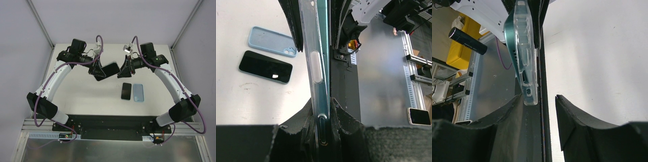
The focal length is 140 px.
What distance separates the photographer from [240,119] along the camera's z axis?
364 mm

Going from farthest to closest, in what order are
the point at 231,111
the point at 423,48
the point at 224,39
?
the point at 423,48 → the point at 224,39 → the point at 231,111

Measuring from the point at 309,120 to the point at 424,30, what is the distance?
3.322 meters

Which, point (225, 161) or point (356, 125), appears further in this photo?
point (356, 125)

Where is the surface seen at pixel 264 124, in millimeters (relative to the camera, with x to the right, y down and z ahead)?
(-167, 120, 388)

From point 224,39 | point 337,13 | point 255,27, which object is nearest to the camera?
point 337,13

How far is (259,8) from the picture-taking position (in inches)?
18.90

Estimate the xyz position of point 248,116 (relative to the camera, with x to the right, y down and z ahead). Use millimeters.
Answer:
(-204, 95, 374)

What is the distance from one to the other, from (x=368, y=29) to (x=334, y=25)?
634mm

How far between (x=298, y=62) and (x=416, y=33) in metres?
2.712

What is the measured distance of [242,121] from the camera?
364 millimetres

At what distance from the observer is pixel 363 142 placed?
40 mm

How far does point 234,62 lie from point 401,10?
0.781m

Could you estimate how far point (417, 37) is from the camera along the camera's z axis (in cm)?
240.5

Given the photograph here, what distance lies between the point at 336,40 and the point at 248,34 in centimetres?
37.6

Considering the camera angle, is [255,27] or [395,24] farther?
[395,24]

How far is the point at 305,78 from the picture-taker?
1.579 feet

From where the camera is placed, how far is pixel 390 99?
0.634 m

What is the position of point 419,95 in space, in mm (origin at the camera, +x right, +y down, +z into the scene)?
(506, 79, 739)

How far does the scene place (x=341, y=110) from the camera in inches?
4.08

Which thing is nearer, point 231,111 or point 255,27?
point 231,111

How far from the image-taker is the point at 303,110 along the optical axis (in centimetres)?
10.3
